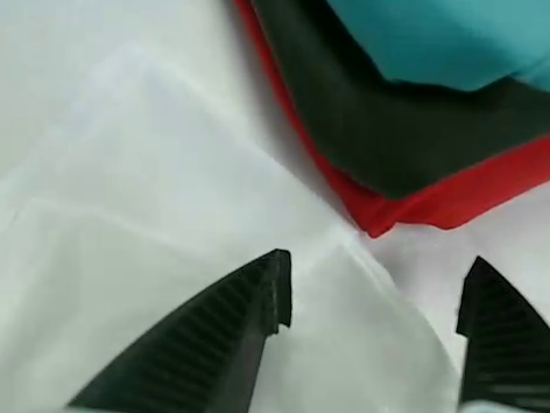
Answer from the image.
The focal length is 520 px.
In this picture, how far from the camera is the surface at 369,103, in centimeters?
11.8 centimeters.
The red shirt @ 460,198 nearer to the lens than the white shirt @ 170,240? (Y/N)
Y.
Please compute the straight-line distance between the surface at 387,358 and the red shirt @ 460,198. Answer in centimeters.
5.0 centimeters.
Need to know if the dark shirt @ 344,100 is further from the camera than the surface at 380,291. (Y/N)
N.
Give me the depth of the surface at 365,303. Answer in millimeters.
148 millimeters.
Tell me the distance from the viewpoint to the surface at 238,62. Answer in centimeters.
17.0 centimeters.
